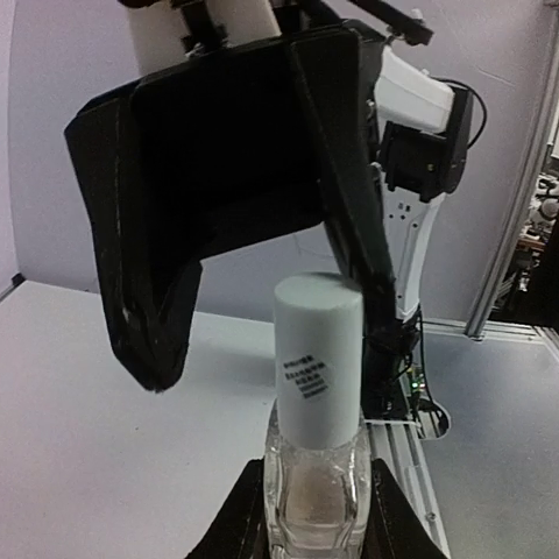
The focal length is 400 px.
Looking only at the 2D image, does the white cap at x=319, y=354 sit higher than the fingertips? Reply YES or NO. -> YES.
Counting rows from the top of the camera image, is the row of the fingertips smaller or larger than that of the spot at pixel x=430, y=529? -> Smaller.
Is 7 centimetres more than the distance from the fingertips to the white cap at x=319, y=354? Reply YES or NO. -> YES.
